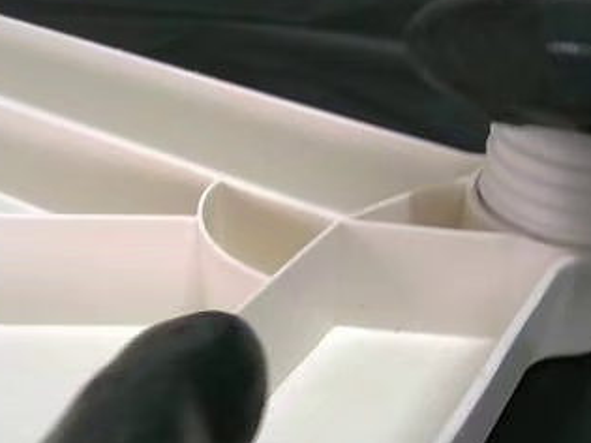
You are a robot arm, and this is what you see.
depth of the threaded collar at (571, 196):
16.7 centimetres
est. distance pixel (271, 305) to the threaded collar at (571, 196):
7.1 centimetres
pixel (393, 274) distance to camera:
18.0 centimetres
range pixel (141, 122) to pixel (498, 430):
14.0 centimetres
pixel (141, 122) z distance from camera:
24.1 centimetres
depth order pixel (182, 169) vs pixel (498, 430) - farther:
pixel (182, 169)
pixel (468, 173) distance to camera:
19.7 centimetres
pixel (445, 241) / pixel (393, 274) distance:
1.5 centimetres
